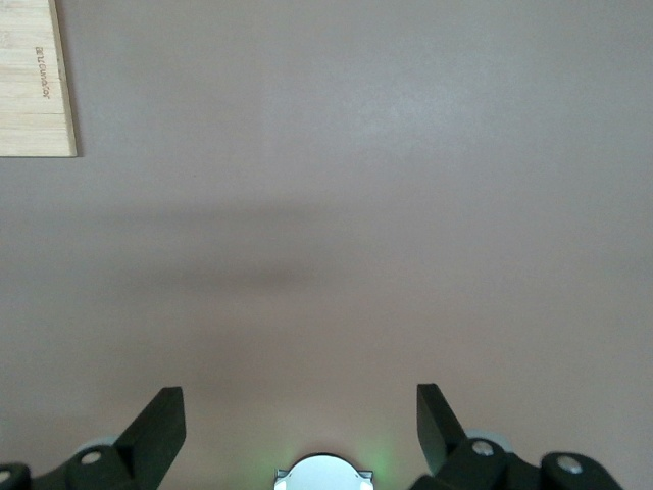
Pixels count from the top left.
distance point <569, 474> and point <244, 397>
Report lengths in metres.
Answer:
Roughly 0.70 metres.
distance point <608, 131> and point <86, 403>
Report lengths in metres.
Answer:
Roughly 1.01 metres.
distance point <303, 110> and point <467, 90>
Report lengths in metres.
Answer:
Roughly 0.25 metres.
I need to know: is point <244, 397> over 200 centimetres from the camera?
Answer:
No.
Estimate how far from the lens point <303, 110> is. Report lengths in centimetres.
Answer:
It's about 60 centimetres away.
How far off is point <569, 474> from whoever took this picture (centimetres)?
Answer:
Estimated at 9 centimetres.
